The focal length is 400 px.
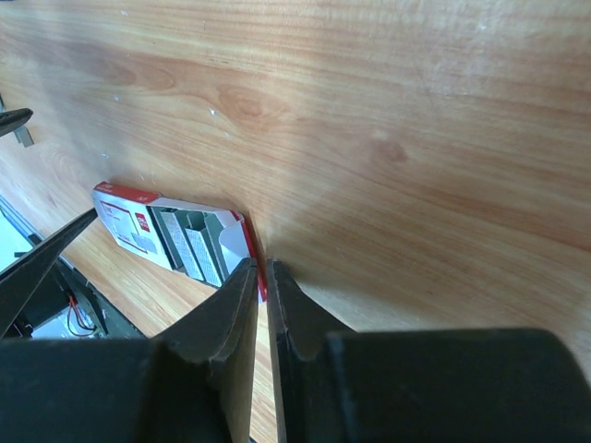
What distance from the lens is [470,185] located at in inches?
3.33

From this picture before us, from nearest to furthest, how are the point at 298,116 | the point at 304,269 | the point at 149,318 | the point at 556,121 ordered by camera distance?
the point at 556,121 → the point at 298,116 → the point at 304,269 → the point at 149,318

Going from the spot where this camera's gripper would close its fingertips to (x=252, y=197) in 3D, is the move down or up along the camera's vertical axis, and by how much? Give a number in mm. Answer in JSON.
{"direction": "up", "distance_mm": 25}

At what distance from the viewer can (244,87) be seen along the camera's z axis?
0.114m

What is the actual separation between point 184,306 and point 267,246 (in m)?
0.126

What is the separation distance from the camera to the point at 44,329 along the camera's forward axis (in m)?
0.508

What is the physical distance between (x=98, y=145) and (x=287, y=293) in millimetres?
166

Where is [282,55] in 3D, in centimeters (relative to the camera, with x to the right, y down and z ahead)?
(-0.3, -4.2, 9.9)

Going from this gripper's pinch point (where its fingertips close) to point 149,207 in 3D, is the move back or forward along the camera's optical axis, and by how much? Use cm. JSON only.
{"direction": "forward", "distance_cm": 3.3}

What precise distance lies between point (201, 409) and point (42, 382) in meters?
0.031

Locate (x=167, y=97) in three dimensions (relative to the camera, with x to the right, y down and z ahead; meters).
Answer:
(-0.047, -0.046, 0.143)

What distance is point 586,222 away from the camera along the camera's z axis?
0.242 feet

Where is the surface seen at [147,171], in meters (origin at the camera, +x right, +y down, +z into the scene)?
(-0.072, -0.024, 0.186)

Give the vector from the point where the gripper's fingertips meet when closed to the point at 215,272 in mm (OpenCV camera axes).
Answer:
(-18, 5, 20)

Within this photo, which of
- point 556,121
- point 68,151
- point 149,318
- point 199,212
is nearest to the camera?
point 556,121

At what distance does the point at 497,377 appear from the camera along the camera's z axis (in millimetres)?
32

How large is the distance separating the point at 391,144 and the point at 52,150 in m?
0.280

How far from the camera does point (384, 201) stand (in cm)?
10.1

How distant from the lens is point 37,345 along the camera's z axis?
0.105 feet

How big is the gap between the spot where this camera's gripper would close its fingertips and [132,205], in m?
0.081

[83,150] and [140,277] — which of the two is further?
[140,277]

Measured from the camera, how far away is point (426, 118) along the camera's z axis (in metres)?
0.083

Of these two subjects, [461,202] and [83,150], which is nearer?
[461,202]

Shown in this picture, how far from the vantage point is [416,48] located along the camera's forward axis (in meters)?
0.077

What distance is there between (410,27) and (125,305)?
0.365 m

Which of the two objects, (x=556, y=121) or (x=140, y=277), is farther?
(x=140, y=277)
